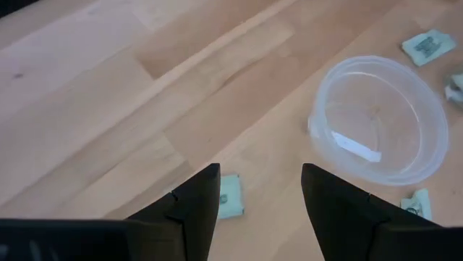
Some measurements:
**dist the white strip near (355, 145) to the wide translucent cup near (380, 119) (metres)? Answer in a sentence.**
They're about 0.045 m apart.

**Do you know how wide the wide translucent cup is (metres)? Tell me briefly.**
About 0.108 m.

